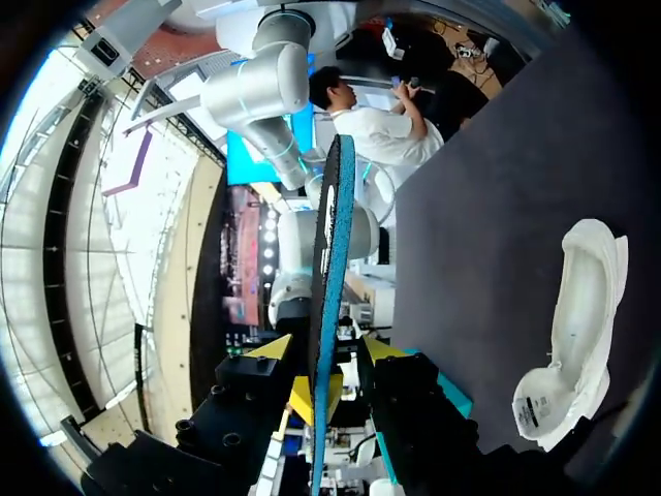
which is deeper the point at (410, 129) or the point at (264, 174) -> The point at (264, 174) is deeper.
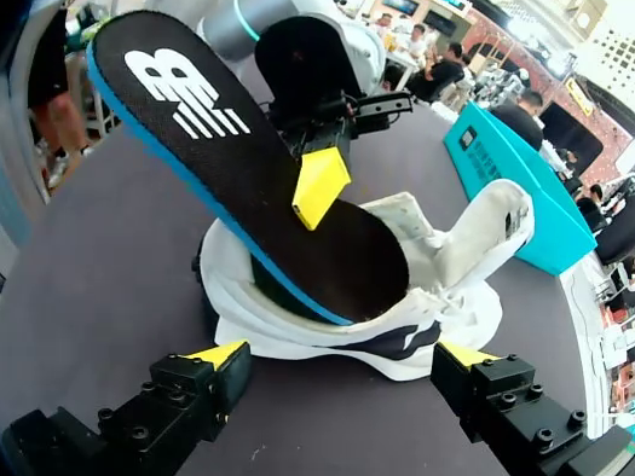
which is deeper the point at (318, 144) or the point at (483, 75) -> The point at (483, 75) is deeper.
